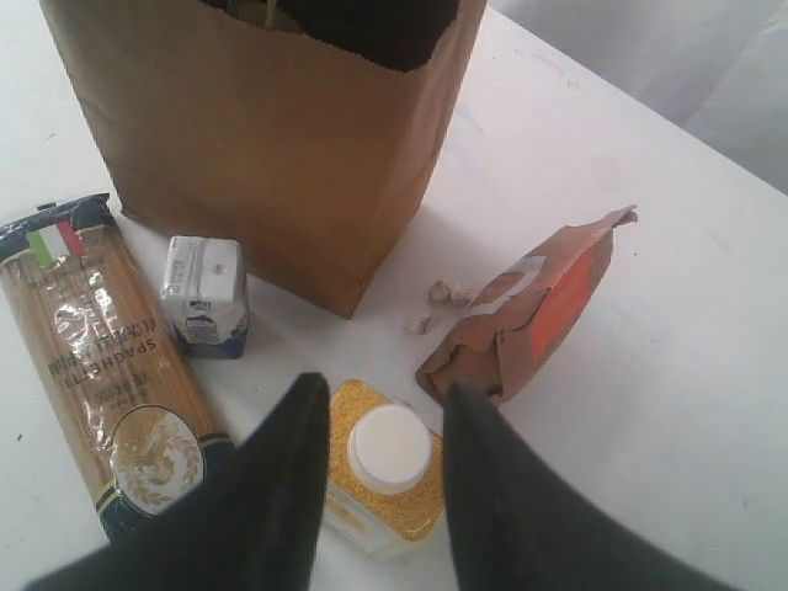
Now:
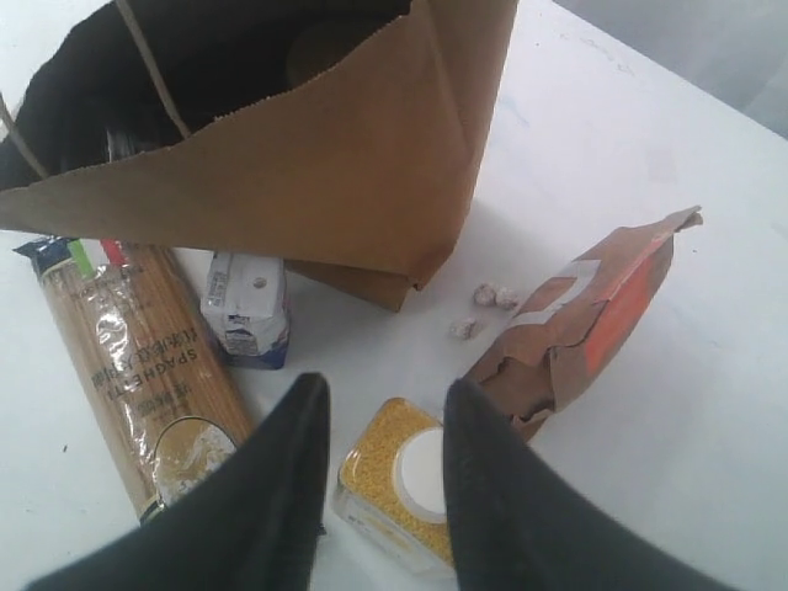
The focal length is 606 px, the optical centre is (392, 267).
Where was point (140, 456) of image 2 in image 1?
[97, 443]
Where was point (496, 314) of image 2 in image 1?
[450, 309]
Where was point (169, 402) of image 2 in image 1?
[127, 390]
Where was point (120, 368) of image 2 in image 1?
[78, 357]
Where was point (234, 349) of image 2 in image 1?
[194, 337]
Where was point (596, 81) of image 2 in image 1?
[547, 94]
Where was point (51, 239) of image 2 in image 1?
[9, 229]
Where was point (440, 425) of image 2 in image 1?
[393, 404]
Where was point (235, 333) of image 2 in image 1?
[196, 320]
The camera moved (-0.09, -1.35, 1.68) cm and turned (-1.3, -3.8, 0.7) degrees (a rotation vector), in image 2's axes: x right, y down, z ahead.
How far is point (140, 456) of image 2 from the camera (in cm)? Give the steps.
In image 1: (97, 443)
Lens distortion: small
Without the rotation = (97, 443) rotated by (1.3, 3.8, -0.7) degrees = (149, 427)
Parallax in y = 427 - 456 = -29 px
Pixels from centre = 427 - 267 = 160 px
Depth = (focal length * move down - pixels from centre * move ahead) / parallax = (606 * (-1.35) - 160 * 1.68) / (-29) = (-818.1 - 268.8) / (-29) = -1086.9 / (-29) = 37.5 cm
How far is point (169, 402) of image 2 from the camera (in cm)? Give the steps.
In image 1: (127, 390)
Lens distortion: small
Without the rotation = (127, 390) rotated by (1.3, 3.8, -0.7) degrees = (176, 376)
Parallax in y = 376 - 402 = -26 px
Pixels from centre = 376 - 267 = 109 px
Depth = (focal length * move down - pixels from centre * move ahead) / parallax = (606 * (-1.35) - 109 * 1.68) / (-26) = (-818.1 - 183.12) / (-26) = -1001.22 / (-26) = 38.5 cm
